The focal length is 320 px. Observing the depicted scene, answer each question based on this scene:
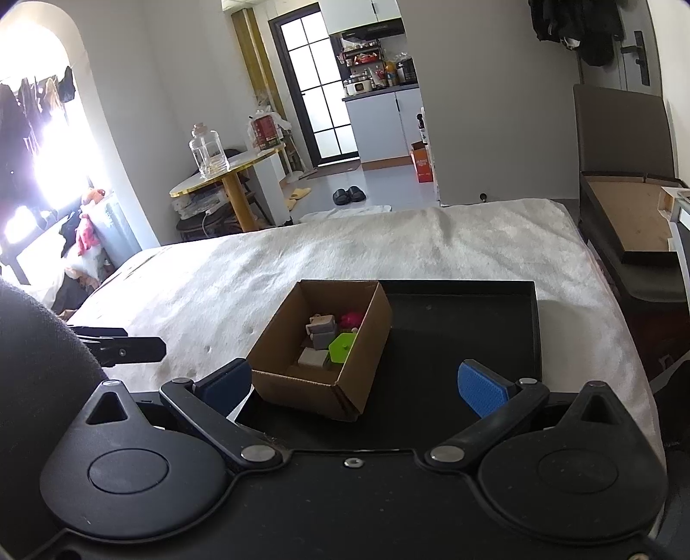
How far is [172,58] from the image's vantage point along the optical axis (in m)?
1.43

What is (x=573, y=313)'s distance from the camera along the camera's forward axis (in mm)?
423

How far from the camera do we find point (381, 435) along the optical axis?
1.204 ft

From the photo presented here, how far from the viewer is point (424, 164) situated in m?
2.19

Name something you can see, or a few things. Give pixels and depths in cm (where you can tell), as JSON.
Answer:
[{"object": "green hexagonal container", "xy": [341, 347]}, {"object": "white plug adapter", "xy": [314, 358], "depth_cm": 47.6}, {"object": "dark storage bench", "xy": [650, 281]}, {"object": "open cardboard box", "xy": [298, 388], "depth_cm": 36.6}, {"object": "black tray", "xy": [466, 328], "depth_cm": 47.4}, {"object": "white bedcover", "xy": [431, 246], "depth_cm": 71.1}]

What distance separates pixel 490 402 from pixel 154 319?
89.8 centimetres

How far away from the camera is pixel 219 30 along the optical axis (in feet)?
4.66

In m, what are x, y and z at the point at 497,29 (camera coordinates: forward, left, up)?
(1.064, -0.693, 1.216)

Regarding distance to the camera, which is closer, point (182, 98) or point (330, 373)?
point (330, 373)

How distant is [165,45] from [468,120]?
6.301ft

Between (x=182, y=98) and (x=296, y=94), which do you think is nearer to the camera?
(x=182, y=98)

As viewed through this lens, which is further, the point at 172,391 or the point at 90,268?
the point at 90,268

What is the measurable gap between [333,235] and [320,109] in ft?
9.13

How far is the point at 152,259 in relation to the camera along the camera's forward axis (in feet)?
3.85

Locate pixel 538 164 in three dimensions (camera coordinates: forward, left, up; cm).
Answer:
(142.5, -98.6, 62.5)

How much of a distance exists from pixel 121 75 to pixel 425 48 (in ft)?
5.62

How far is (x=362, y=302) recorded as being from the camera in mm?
496

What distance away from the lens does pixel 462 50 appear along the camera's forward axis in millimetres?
1198
